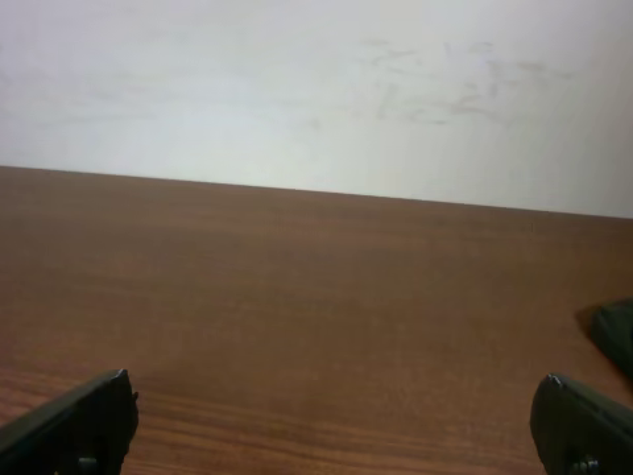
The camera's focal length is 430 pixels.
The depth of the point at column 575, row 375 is 331 mm.
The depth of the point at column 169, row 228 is 522 mm.
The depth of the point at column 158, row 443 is 274 mm.
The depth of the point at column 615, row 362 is 340 mm.
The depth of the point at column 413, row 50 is 525 mm.
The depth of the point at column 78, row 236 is 501 mm.
